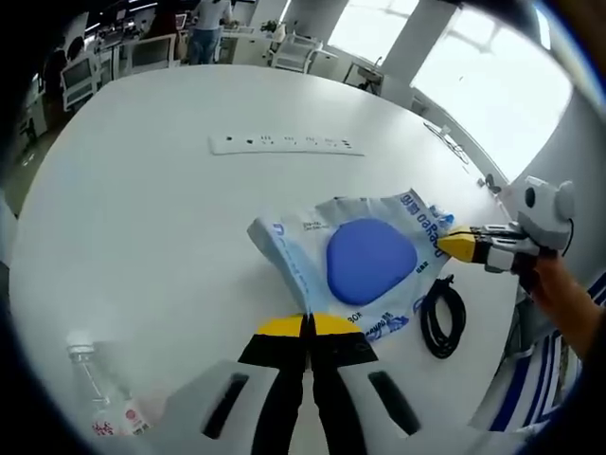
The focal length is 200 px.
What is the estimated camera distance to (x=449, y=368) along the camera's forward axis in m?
0.172

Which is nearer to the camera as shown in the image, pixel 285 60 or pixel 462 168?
pixel 462 168

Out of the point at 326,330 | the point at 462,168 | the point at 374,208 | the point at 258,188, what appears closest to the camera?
the point at 326,330

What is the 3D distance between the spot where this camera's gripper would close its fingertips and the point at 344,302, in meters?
0.030

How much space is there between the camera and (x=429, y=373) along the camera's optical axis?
164 millimetres

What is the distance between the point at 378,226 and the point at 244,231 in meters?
0.133

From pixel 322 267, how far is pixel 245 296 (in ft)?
0.248

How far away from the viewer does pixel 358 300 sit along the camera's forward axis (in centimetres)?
13.5

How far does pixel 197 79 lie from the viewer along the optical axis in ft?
1.277

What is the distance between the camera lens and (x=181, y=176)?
8.03 inches

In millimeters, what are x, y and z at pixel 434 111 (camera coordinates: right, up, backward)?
(1516, 1377, -1759)

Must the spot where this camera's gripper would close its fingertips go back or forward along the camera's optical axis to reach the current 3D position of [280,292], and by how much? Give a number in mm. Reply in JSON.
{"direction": "forward", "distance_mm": 50}

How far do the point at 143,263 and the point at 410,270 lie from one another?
0.860 ft

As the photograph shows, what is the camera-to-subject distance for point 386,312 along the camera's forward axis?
0.141 meters

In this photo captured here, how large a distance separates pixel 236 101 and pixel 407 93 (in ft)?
4.712

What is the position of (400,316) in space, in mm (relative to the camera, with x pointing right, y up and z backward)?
(77, -76, -142)

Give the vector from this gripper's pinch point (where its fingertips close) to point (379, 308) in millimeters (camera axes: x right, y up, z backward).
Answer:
(58, -15, -16)

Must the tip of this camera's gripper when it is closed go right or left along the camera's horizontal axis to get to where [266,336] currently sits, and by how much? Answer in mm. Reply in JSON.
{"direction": "left", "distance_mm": 18}

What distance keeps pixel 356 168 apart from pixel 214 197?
0.243 meters

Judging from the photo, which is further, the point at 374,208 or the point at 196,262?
the point at 374,208

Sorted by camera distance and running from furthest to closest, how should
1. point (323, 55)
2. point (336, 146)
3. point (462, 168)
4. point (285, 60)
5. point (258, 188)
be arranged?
point (323, 55), point (285, 60), point (462, 168), point (336, 146), point (258, 188)

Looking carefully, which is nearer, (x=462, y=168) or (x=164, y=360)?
(x=164, y=360)

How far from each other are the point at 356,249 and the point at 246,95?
0.443 metres

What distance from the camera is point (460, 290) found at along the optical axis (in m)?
0.264

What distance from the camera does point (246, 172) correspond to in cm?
24.3

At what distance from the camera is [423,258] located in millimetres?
191

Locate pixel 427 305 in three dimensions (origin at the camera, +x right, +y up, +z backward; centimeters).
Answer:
(15.5, -10.5, -21.2)
